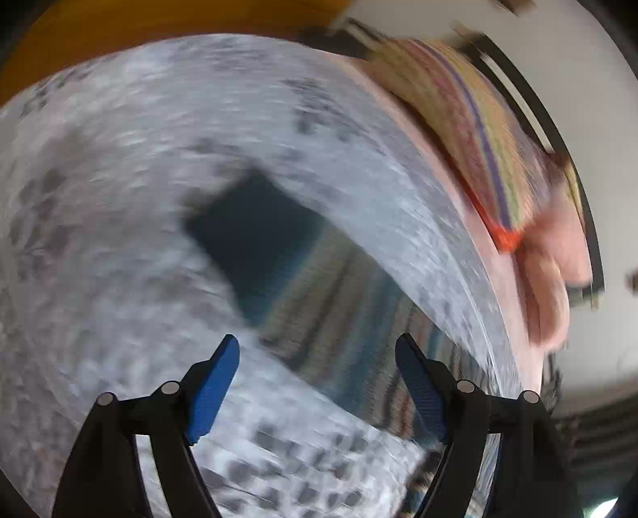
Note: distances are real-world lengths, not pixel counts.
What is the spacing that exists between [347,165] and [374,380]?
23.5cm

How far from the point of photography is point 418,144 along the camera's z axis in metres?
0.47

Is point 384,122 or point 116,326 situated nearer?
point 116,326

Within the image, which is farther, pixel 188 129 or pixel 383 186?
pixel 383 186

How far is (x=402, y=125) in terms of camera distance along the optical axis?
46.0 centimetres

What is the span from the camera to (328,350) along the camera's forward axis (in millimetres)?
185

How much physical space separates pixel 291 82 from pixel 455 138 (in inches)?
15.28

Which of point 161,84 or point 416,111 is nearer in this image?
point 161,84

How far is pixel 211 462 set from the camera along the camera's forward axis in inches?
4.22

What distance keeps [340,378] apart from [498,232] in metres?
0.66

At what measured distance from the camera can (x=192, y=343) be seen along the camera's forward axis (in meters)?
0.13

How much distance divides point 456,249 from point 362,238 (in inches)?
9.56

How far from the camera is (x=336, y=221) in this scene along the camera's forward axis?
0.24 meters

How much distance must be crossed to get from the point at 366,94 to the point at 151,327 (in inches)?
20.70

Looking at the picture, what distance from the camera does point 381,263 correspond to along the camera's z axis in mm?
255

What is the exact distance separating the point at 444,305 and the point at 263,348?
26.0cm

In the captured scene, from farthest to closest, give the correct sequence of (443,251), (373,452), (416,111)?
1. (416,111)
2. (443,251)
3. (373,452)

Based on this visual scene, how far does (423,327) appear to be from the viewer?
263mm

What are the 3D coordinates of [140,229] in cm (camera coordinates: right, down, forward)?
(-11.9, -2.1, 13.5)

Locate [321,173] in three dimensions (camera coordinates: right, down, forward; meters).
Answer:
(0.003, -0.089, 0.252)

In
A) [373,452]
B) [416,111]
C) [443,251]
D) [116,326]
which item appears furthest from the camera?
[416,111]

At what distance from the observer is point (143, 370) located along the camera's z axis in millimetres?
109

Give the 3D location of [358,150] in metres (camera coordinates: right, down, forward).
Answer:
(0.052, -0.145, 0.310)
